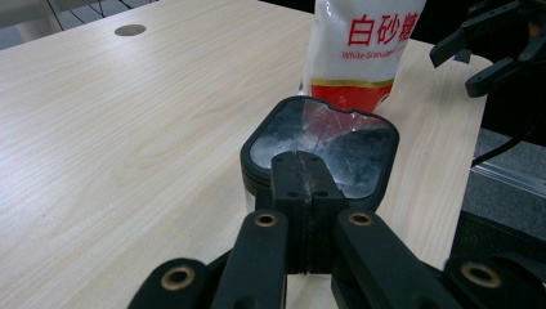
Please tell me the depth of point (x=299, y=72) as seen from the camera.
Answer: Close to 0.380m.
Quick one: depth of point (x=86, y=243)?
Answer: Approximately 0.199m.
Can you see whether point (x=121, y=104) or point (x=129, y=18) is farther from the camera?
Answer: Probably point (x=129, y=18).
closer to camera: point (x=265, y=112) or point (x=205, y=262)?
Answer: The nearer one is point (x=205, y=262).
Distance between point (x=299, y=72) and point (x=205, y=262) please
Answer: That's roughly 0.277m.
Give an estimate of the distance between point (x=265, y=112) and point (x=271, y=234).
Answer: I get 0.256m.
